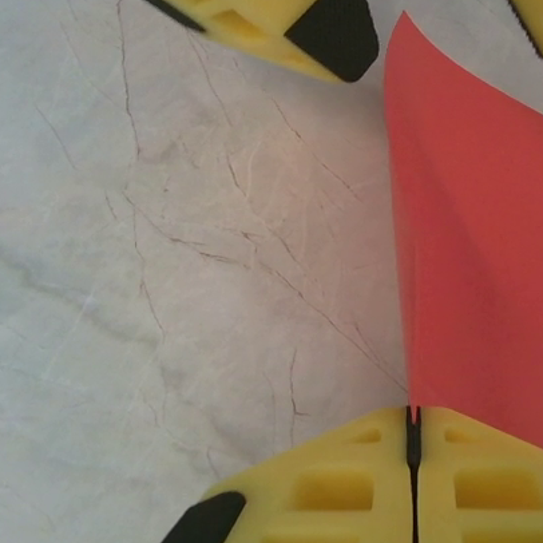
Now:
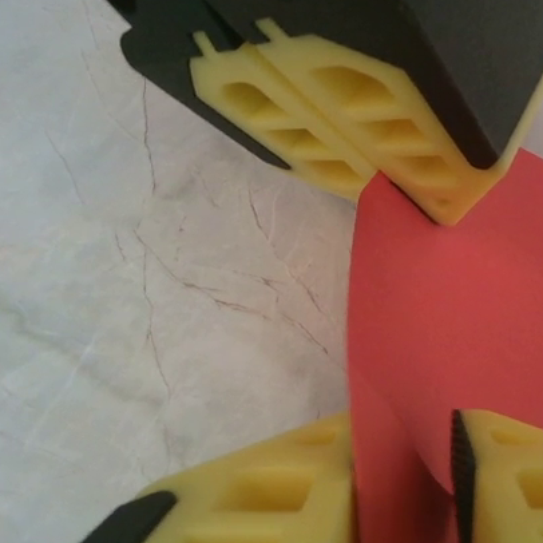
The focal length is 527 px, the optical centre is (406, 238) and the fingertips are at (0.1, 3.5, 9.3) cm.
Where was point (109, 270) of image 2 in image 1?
[102, 228]
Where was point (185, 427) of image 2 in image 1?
[179, 362]
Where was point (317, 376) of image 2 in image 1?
[293, 317]
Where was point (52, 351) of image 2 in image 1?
[58, 300]
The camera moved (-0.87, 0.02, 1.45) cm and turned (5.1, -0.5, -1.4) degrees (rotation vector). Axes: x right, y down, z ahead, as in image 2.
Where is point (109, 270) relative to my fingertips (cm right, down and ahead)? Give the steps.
Same point in image 1: (102, 228)
Lens distortion: small
Corrected for the turn = (102, 228) rotated by (-5.1, 0.5, 1.4) degrees = (107, 268)
Disparity in x = 107 − 109 = -2 px, too small to triangulate
Estimated depth ≈ 12.4 cm
Right of the camera = (x − centre x) × depth ÷ focal length = (109 − 406) × 12.4 ÷ 527 = -7.0 cm
Down from the camera = (y − centre y) × depth ÷ focal length = (270 − 238) × 12.4 ÷ 527 = 0.8 cm
From the fingertips = (right, down, depth) − fingertips = (-7.0, 0.8, 12.4) − (0.1, 3.5, 9.3) = (-7.1, -2.7, 3.1) cm
Between the fingers? no
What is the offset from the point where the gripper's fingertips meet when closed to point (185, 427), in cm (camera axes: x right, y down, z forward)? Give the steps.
Same point in image 1: (179, 362)
Lens distortion: small
Corrected for the turn = (179, 362) rotated by (-5.1, 0.5, 1.4) degrees = (175, 406)
Disparity in y = 406 − 427 = -21 px
Pixels from centre = 406 − 238 = 168 px
Depth = (focal length × move down − pixels from centre × move ahead) ÷ disparity = (527 × 0.02 − 168 × 1.45) ÷ (-21) = (10.54 − 243.6) ÷ (-21) = -233.06 ÷ (-21) = 11.1 cm
Right of the camera = (x − centre x) × depth ÷ focal length = (185 − 406) × 11.1 ÷ 527 = -4.7 cm
Down from the camera = (y − centre y) × depth ÷ focal length = (427 − 238) × 11.1 ÷ 527 = 4.0 cm
From the fingertips = (right, down, depth) − fingertips = (-4.7, 4.0, 11.1) − (0.1, 3.5, 9.3) = (-4.8, 0.5, 1.8) cm
Between the fingers? maybe
